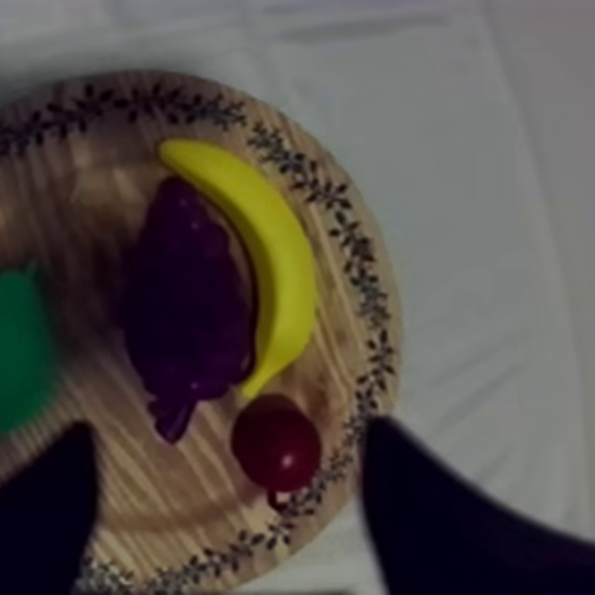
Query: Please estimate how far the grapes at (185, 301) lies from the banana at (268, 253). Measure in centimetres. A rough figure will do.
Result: 5 cm
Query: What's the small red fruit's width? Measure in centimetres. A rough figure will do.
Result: 5 cm
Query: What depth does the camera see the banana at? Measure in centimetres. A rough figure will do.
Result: 32 cm
